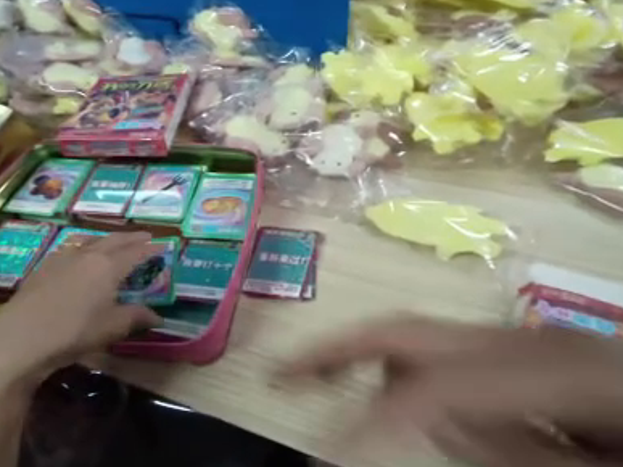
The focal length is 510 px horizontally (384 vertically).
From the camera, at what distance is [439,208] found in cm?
47.0

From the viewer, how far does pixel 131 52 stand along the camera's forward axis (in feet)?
1.95

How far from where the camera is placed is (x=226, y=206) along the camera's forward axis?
463mm

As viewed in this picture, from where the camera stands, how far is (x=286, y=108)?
1.682 ft

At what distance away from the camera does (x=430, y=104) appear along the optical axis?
52.4 centimetres

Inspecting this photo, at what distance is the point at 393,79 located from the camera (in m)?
0.54

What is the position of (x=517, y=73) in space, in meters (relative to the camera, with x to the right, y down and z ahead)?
(0.191, -0.201, 0.486)

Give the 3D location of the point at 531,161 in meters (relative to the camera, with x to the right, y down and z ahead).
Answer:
(0.217, -0.099, 0.545)

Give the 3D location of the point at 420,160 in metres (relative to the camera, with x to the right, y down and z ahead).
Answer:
(0.111, -0.103, 0.547)

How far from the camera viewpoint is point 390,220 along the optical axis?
0.47 metres

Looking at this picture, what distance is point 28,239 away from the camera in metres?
0.45

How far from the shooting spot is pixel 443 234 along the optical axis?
462mm
